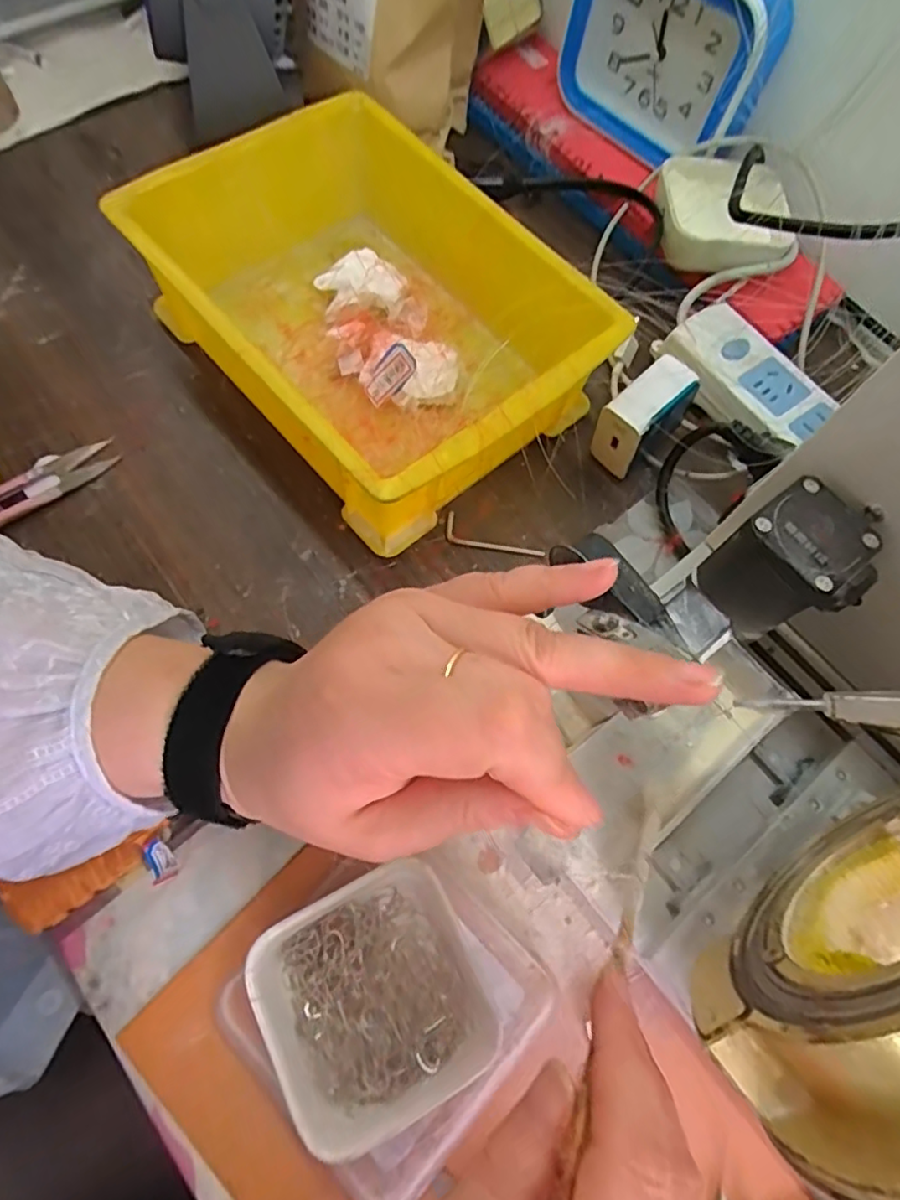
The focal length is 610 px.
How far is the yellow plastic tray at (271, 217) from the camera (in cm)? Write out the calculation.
Opposite edges: (118, 186), (434, 528)
True size ≈ 27.2 cm
Size in the image = √((434 - 118)² + (528 - 186)²) = 466 px
Distance from the camera = focal length × true size / size in the image = 610 × 27.2 / 466 = 35.6 cm
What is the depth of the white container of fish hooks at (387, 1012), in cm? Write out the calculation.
Opposite edges: (321, 898), (413, 1125)
True size ≈ 9.8 cm
Size in the image = √((413 - 321)² + (1125 - 898)²) = 245 px
Distance from the camera = focal length × true size / size in the image = 610 × 9.8 / 245 = 24.4 cm
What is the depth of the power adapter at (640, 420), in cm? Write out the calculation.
Opposite edges: (688, 367), (596, 460)
True size ≈ 7.6 cm
Size in the image = √((688 - 596)² + (460 - 367)²) = 131 px
Distance from the camera = focal length × true size / size in the image = 610 × 7.6 / 131 = 35.4 cm
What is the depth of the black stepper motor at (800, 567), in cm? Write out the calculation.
Opposite edges: (735, 635), (879, 514)
True size ≈ 7.9 cm
Size in the image = √((879 - 735)² + (635 - 514)²) = 188 px
Distance from the camera = focal length × true size / size in the image = 610 × 7.9 / 188 = 25.6 cm
